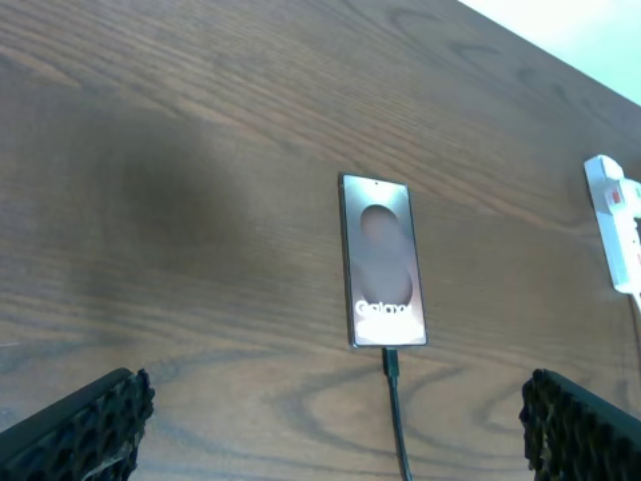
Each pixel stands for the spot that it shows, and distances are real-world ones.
measured distance the spot at (588, 211) to the spot at (496, 414): 14.2 inches.
the spot at (108, 74) vs the spot at (433, 102) farther: The spot at (433, 102).
the spot at (286, 115) depth value: 16.1 inches.
closer to viewer the spot at (588, 211) vs the spot at (419, 177): The spot at (419, 177).
more remote of the spot at (496, 414) and the spot at (51, 194): The spot at (496, 414).
est. distance the spot at (108, 74) to the spot at (419, 177): 12.0 inches.
straight-line distance the spot at (286, 115) to the spot at (433, 102): 8.2 inches.
